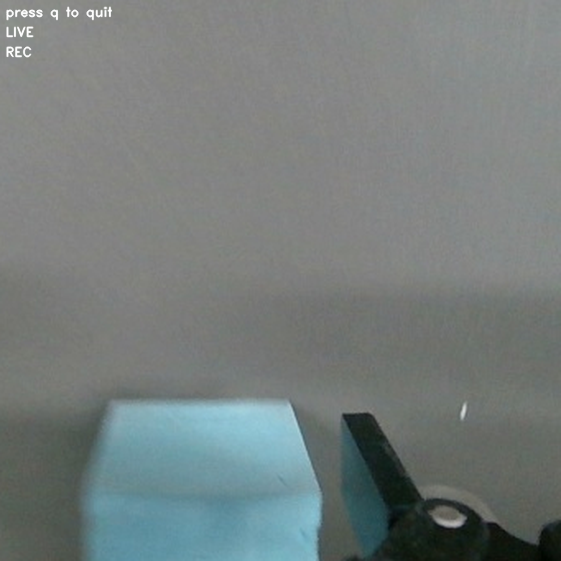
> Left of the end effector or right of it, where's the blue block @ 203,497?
right
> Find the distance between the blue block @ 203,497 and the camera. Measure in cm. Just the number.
17
